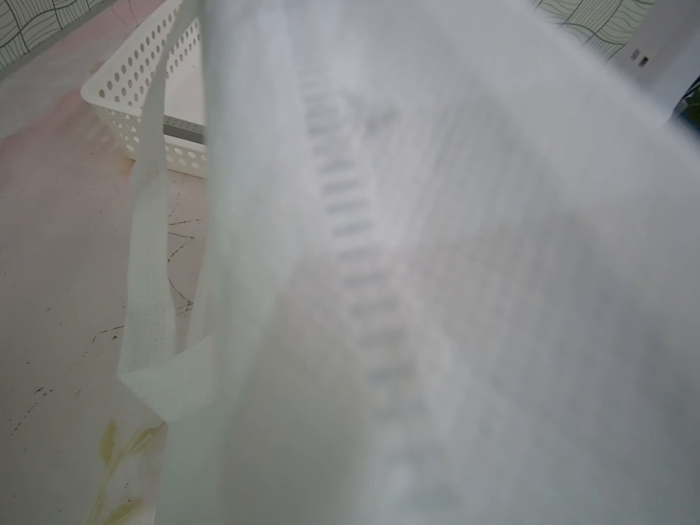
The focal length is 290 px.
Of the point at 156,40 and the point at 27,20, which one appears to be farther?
the point at 27,20

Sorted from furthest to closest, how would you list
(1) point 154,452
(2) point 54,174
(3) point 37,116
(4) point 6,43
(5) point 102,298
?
1. (4) point 6,43
2. (3) point 37,116
3. (2) point 54,174
4. (5) point 102,298
5. (1) point 154,452

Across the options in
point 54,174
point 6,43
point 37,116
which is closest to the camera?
point 54,174

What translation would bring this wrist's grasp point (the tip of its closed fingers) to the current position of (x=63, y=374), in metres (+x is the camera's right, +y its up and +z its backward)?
(-0.235, -0.039, -0.139)

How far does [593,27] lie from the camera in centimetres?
52.4

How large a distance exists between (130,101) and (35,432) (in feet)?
1.047

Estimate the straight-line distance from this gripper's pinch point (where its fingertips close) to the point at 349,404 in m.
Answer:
0.109

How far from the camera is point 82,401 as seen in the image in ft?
0.757

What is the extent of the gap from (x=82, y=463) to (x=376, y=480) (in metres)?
0.245

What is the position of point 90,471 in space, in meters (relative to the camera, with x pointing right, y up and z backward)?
(-0.195, -0.147, -0.214)

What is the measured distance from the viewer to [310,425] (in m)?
0.144

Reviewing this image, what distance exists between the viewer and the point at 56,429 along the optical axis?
220 mm

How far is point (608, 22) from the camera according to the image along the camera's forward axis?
0.517 metres

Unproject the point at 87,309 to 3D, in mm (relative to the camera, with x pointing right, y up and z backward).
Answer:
(-243, -40, -261)

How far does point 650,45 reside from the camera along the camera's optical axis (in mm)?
238

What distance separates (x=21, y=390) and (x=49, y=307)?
2.56 inches

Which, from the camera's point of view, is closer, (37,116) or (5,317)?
(5,317)

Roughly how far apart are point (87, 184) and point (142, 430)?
10.18 inches

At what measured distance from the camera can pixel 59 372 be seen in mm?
235

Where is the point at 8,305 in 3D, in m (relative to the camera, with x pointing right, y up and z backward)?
(-0.304, -0.036, -0.247)

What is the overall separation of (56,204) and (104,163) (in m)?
0.066

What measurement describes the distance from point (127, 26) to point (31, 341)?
479mm

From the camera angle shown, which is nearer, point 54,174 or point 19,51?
point 54,174

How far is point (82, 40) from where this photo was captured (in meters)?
0.415

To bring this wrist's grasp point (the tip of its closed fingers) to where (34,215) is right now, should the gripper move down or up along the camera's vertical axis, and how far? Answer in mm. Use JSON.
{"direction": "up", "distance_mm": 94}

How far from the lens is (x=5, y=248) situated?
0.875 ft
